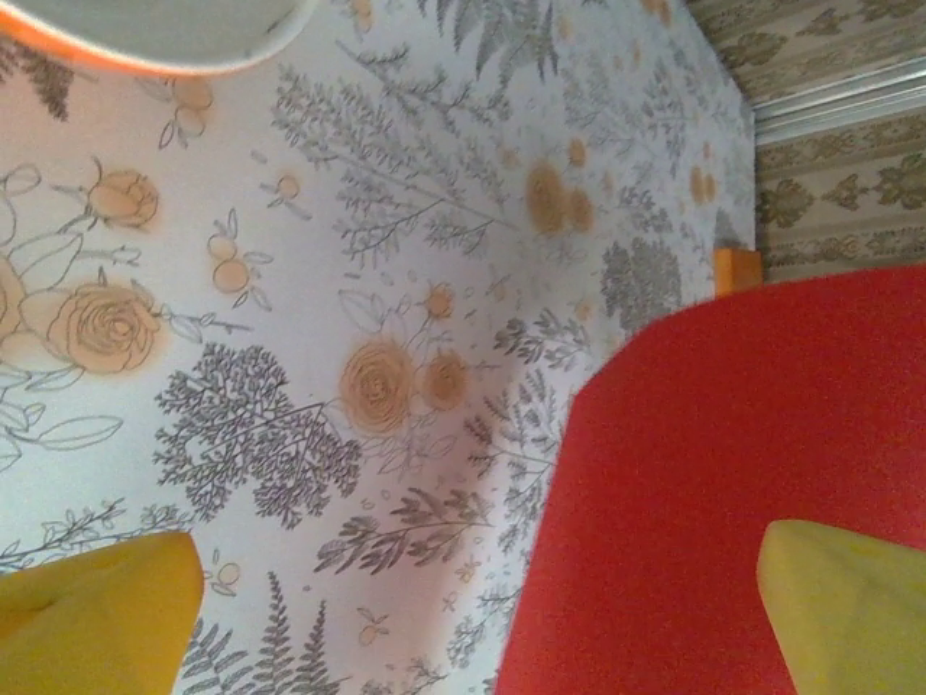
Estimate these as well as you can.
> What's the distance between the gripper's fingertips and the white bowl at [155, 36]? (Unit: mm) Leave out the unit.
146
